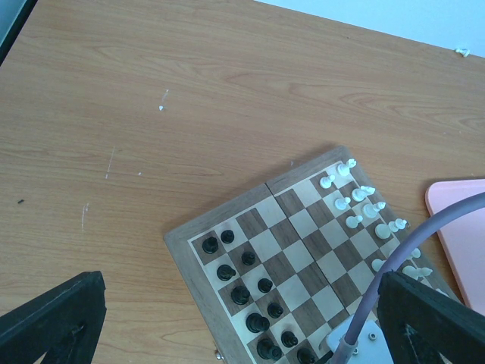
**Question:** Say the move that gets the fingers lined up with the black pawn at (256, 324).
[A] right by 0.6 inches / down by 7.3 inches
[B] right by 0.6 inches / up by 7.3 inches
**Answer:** [A] right by 0.6 inches / down by 7.3 inches

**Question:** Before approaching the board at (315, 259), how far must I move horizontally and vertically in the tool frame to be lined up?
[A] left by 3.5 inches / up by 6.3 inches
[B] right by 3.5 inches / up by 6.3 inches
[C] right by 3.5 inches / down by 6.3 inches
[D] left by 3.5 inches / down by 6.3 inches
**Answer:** [C] right by 3.5 inches / down by 6.3 inches

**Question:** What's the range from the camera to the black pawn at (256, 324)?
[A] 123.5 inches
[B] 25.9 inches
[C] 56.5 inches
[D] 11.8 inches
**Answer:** [D] 11.8 inches

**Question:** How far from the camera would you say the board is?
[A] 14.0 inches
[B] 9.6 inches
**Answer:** [A] 14.0 inches

